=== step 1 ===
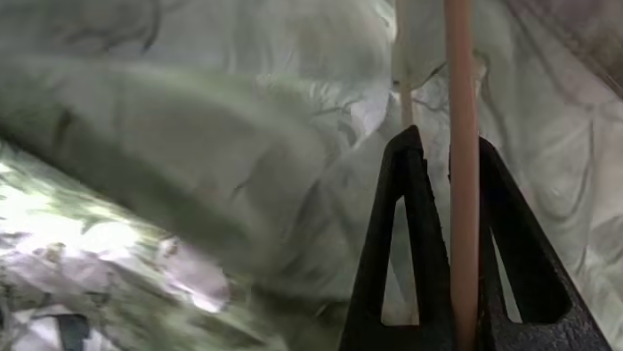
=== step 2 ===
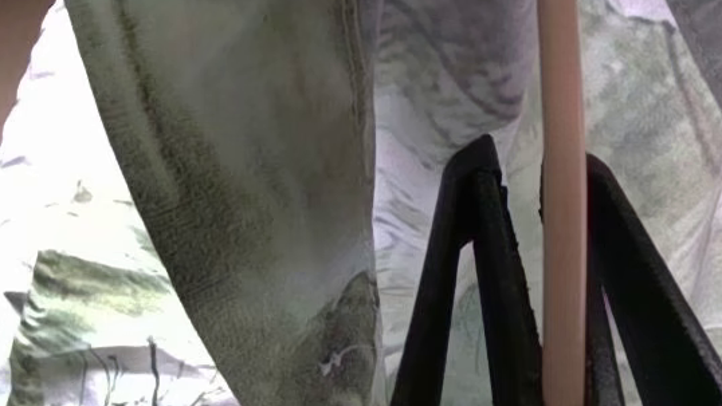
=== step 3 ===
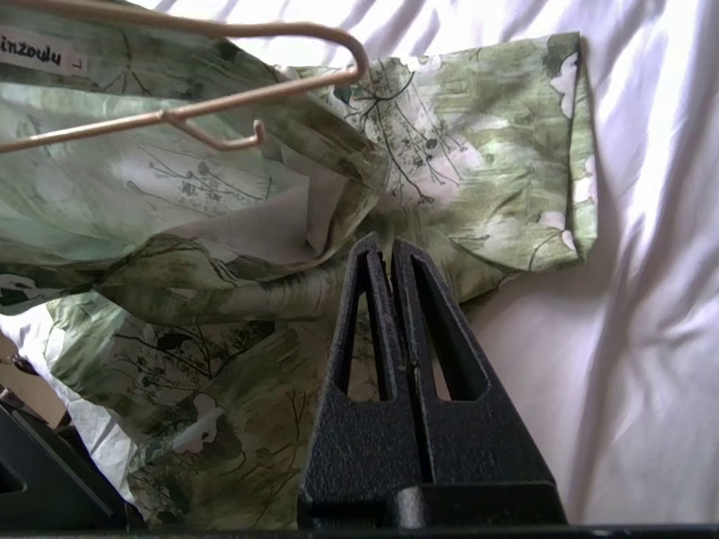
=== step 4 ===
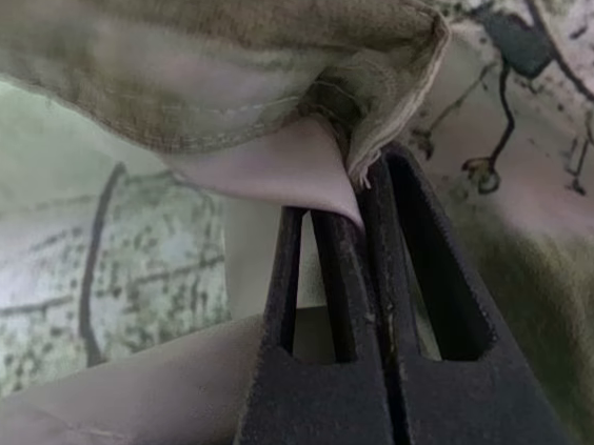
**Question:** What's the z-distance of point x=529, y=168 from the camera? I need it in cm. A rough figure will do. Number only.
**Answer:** 15

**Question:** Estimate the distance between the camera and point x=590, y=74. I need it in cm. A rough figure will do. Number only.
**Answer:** 14

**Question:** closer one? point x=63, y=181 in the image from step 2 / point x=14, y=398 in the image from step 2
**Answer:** point x=14, y=398 in the image from step 2

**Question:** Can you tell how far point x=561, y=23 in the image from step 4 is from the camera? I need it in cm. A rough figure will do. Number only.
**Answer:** 14

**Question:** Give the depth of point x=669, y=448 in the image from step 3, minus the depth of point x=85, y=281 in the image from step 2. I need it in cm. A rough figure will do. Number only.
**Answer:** -9

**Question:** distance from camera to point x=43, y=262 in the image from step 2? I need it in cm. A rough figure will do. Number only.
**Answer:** 38

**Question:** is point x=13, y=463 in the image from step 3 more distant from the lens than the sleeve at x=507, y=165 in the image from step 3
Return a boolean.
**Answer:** True

